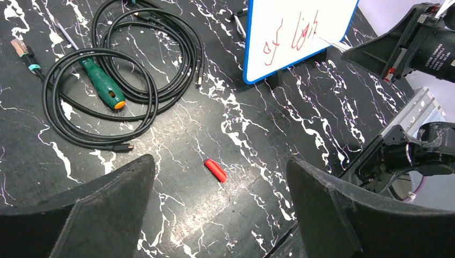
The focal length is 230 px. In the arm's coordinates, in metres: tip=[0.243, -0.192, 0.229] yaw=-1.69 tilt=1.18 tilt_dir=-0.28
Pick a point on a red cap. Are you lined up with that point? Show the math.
Red cap: at (211, 164)
Spot straight below the gripper: (167, 179)
Gap right in the picture ≈ 0.065 m
Gap up in the picture ≈ 0.025 m
Picture right, in the arm's axes = (cos(yaw), sin(yaw)) = (cos(-1.69), sin(-1.69)) = (-0.119, -0.993)
Picture up, in the arm's axes = (-sin(yaw), cos(yaw)) = (0.993, -0.119)
Move = gap right · picture right + gap up · picture up = 0.065 · (-0.119, -0.993) + 0.025 · (0.993, -0.119) = (0.017, -0.068) m
Goal = tip + move = (0.243, -0.192) + (0.017, -0.068) = (0.260, -0.260) m
Length of the move = √(0.017² + (-0.068)²) = 0.070 m
Lined up (within 0.02 m)? 0.070 ≥ 0.02, so no
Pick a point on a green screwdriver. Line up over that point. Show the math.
Green screwdriver: at (109, 92)
Spot straight below the gripper: (167, 179)
Gap right in the picture ≈ -0.090 m
Gap up in the picture ≈ 0.112 m
Picture right, in the arm's axes = (cos(yaw), sin(yaw)) = (cos(-1.69), sin(-1.69)) = (-0.119, -0.993)
Picture up, in the arm's axes = (-sin(yaw), cos(yaw)) = (0.993, -0.119)
Move = gap right · picture right + gap up · picture up = -0.090 · (-0.119, -0.993) + 0.112 · (0.993, -0.119) = (0.122, 0.076) m
Goal = tip + move = (0.243, -0.192) + (0.122, 0.076) = (0.365, -0.116) m
Length of the move = √(0.122² + 0.076²) = 0.144 m
Lined up before the move (within 0.02 m)? 0.144 ≥ 0.02, so no
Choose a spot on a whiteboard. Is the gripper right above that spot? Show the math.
Whiteboard: at (285, 21)
Spot straight below the gripper: (167, 179)
Gap right in the picture ≈ 0.149 m
Gap up in the picture ≈ 0.241 m
Picture right, in the arm's axes = (cos(yaw), sin(yaw)) = (cos(-1.69), sin(-1.69)) = (-0.119, -0.993)
Picture up, in the arm's axes = (-sin(yaw), cos(yaw)) = (0.993, -0.119)
Move = gap right · picture right + gap up · picture up = 0.149 · (-0.119, -0.993) + 0.241 · (0.993, -0.119) = (0.222, -0.177) m
Goal = tip + move = (0.243, -0.192) + (0.222, -0.177) = (0.465, -0.369) m
Length of the move = √(0.222² + (-0.177)²) = 0.284 m
Lined up (within 0.02 m)? 0.284 ≥ 0.02, so no
